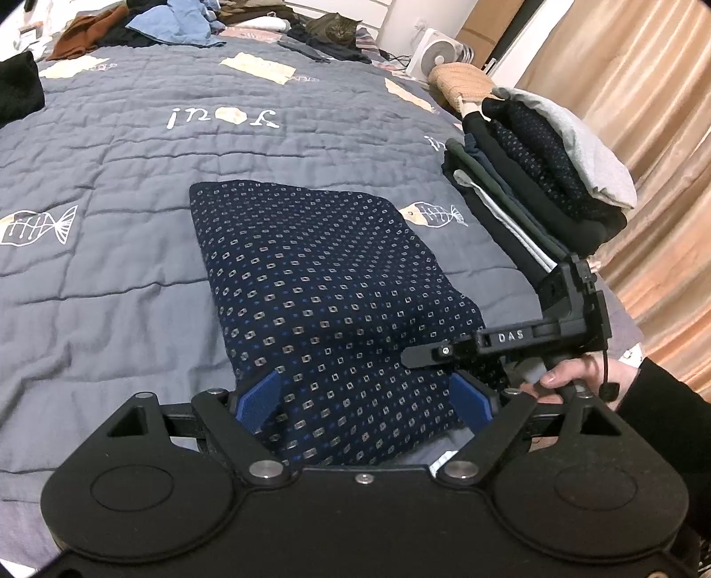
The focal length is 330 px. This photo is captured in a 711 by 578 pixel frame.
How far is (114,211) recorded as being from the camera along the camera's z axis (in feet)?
0.908

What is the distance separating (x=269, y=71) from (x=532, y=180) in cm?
71.9

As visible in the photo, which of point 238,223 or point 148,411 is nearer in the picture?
point 148,411

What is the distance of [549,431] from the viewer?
8.4 cm

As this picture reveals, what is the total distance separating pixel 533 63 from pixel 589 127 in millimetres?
539

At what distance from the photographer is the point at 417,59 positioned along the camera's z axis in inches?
59.06

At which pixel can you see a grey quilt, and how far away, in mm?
(111,266), 242 mm

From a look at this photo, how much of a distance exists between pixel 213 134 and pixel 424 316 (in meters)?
0.419

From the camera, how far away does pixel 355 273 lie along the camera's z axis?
0.268 m

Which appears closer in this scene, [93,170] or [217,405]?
[217,405]

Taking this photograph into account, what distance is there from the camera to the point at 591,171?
40.5cm

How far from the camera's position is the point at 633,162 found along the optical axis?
965 millimetres

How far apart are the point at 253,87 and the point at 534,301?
2.313 feet

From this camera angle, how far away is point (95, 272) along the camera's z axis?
0.756 feet

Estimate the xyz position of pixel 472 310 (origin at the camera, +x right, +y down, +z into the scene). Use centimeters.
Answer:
(10.0, 1.6, 29.7)

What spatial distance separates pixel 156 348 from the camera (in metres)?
0.221

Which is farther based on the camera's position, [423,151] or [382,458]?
[423,151]

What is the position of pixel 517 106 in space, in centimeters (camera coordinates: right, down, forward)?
(27.8, -33.9, 49.0)
